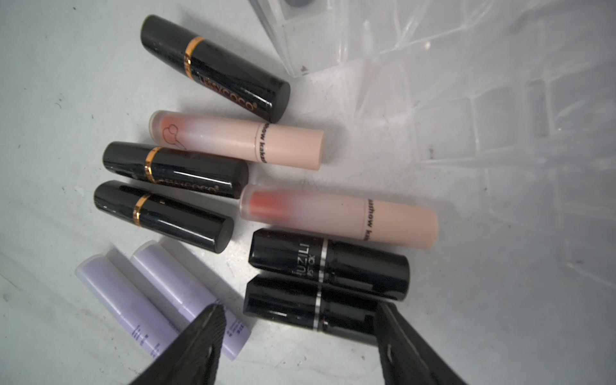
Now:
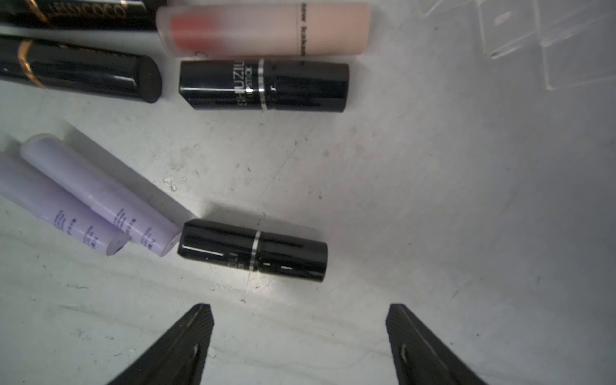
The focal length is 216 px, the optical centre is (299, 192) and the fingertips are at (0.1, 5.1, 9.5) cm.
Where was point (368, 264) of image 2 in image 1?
out of view
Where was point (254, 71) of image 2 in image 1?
[317, 258]
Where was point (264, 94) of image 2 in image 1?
[323, 279]
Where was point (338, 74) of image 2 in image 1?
[398, 272]
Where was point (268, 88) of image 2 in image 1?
[327, 274]
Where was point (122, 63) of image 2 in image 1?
[206, 226]
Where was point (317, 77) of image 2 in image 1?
[378, 272]
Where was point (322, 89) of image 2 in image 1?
[381, 285]
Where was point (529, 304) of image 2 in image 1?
out of view
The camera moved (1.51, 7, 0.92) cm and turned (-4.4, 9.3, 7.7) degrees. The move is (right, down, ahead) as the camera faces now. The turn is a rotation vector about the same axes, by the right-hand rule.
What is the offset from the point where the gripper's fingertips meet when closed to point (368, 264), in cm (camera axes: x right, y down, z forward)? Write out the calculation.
Same point in image 1: out of view, so can't triangulate
Estimated depth: about 12.9 cm
Right of the camera: about 4.1 cm
Down from the camera: about 4.0 cm
From the fingertips = (right, down, depth) - fingertips = (4.1, 4.0, 12.9) - (0.1, 5.1, 9.5) = (4.0, -1.1, 3.4) cm
Would closing now pinch that exact spot? no
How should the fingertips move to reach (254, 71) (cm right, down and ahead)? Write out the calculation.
Same point in image 1: (317, 258)
Lens distortion: small
With the camera's turn undone = (317, 258) rotated by (4.4, -9.3, -7.7) degrees = (289, 239)
Shift in y = 239 - 71 = 168 px
Pixels from centre = 239 - 192 = 47 px
Depth = (focal length * move down - pixels from centre * move ahead) / shift = (216 * 7 - 47 * 0.92) / 168 = (1512 - 43.24) / 168 = 1468.76 / 168 = 8.7 cm
Right of the camera: about -1.8 cm
Down from the camera: about -4.6 cm
From the fingertips = (right, down, depth) - fingertips = (-1.8, -4.6, 8.7) - (0.1, 5.1, 9.5) = (-1.9, -9.7, -0.8) cm
Would closing now pinch that exact spot? no
